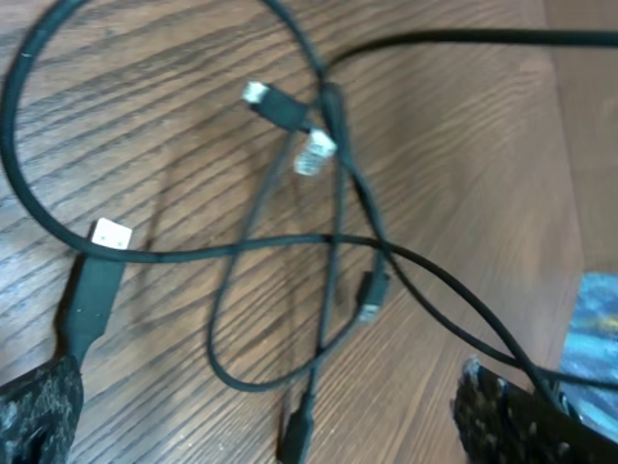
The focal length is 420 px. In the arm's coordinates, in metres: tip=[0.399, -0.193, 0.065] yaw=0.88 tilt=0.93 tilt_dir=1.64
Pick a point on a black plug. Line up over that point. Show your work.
Black plug: pixel (303, 427)
Where the gripper would land: (123, 344)
Offset right in the image ≈ 0.093 m
Offset up in the image ≈ -0.048 m
Image right, in the arm's axes = (cos(yaw), sin(yaw)) = (cos(0.88), sin(0.88)) = (0.637, 0.771)
Image up, in the arm's axes = (-sin(yaw), cos(yaw)) = (-0.771, 0.637)
Move = offset right · image right + offset up · image up = 0.093 · (0.637, 0.771) + (-0.048) · (-0.771, 0.637) = (0.096, 0.041) m
New position = tip + move = (0.399, -0.193) + (0.096, 0.041) = (0.495, -0.152) m
Length of the move = √(0.096² + 0.041²) = 0.104 m
Already lined up (within 0.02 m)? 0.104 ≥ 0.02, so no
